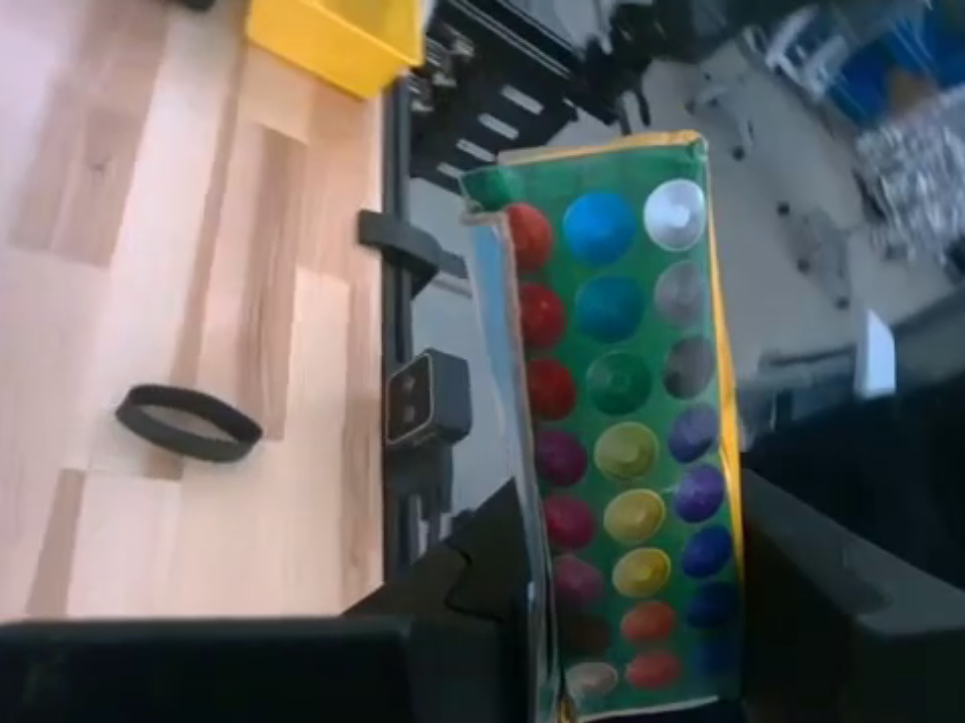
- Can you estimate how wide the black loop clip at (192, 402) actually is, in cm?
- 2.8 centimetres
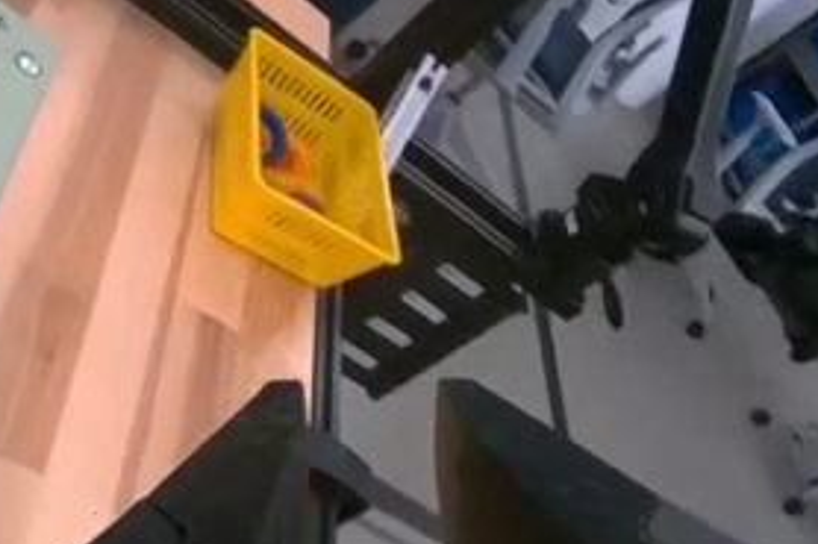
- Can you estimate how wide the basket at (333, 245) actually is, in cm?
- 12.7 centimetres
